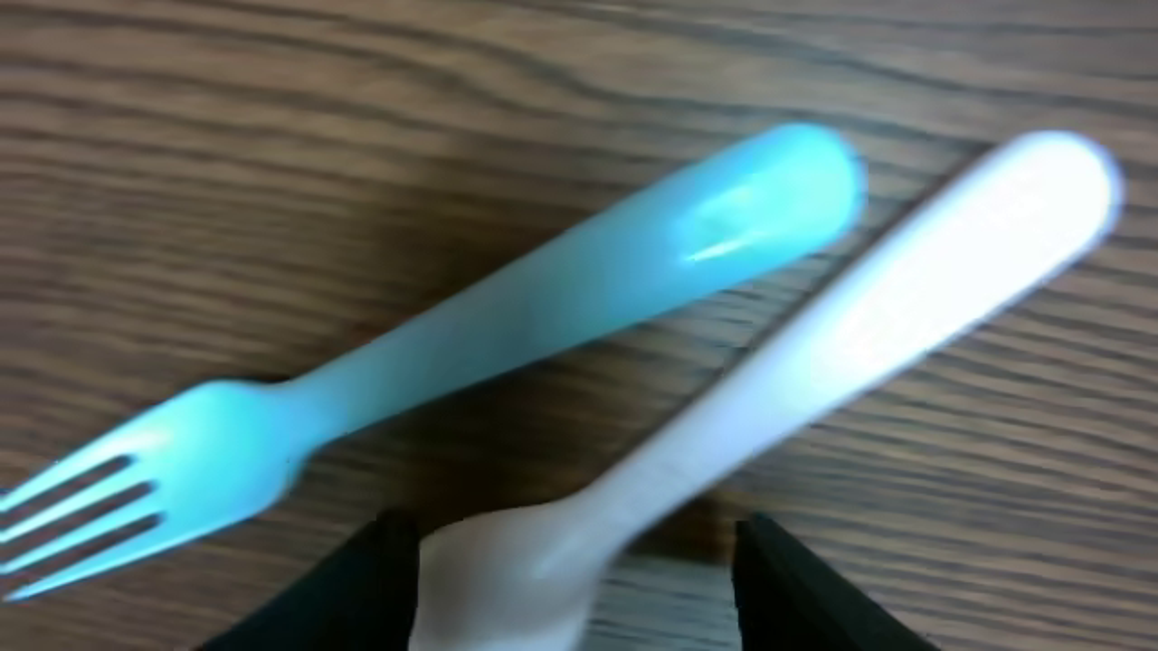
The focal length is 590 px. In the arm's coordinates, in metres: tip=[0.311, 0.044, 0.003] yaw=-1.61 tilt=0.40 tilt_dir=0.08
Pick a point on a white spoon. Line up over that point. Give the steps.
White spoon: at (516, 561)
Going straight down, the gripper lands at: (578, 513)
Error right in the picture ≈ -0.011 m
Error up in the picture ≈ -0.008 m
Picture right, in the arm's axes = (cos(yaw), sin(yaw)) = (cos(-1.61), sin(-1.61)) = (-0.039, -0.999)
Picture up, in the arm's axes = (-sin(yaw), cos(yaw)) = (0.999, -0.039)
Move = error right * picture right + error up * picture up = -0.011 * (-0.039, -0.999) + (-0.008) * (0.999, -0.039) = (-0.008, 0.011) m
Goal = tip + move = (0.311, 0.044) + (-0.008, 0.011) = (0.303, 0.055) m
Distance to move = sqrt((-0.008)^2 + 0.011^2) = 0.014 m
Lined up already (within 0.02 m)? 0.014 < 0.02, so yes
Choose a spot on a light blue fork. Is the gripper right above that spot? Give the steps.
Light blue fork: at (746, 210)
Going straight down, the gripper lands at: (578, 513)
Error right in the picture ≈ 0.027 m
Error up in the picture ≈ 0.053 m
Picture right, in the arm's axes = (cos(yaw), sin(yaw)) = (cos(-1.61), sin(-1.61)) = (-0.039, -0.999)
Picture up, in the arm's axes = (-sin(yaw), cos(yaw)) = (0.999, -0.039)
Move = error right * picture right + error up * picture up = 0.027 * (-0.039, -0.999) + 0.053 * (0.999, -0.039) = (0.052, -0.029) m
Goal = tip + move = (0.311, 0.044) + (0.052, -0.029) = (0.363, 0.015) m
Distance to move = sqrt(0.052^2 + (-0.029)^2) = 0.060 m
Lined up (within 0.02 m)? 0.060 >= 0.02, so no
